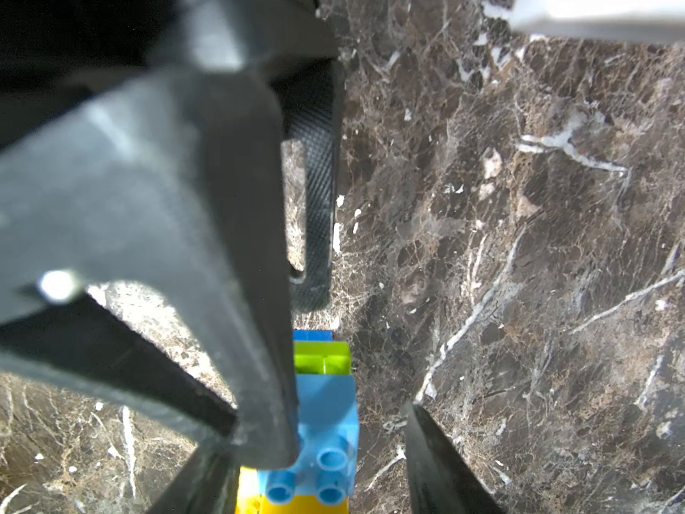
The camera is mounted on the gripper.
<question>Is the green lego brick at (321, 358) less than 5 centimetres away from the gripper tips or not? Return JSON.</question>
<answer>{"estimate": true}</answer>
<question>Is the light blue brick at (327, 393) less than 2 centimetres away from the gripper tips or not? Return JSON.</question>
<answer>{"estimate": true}</answer>
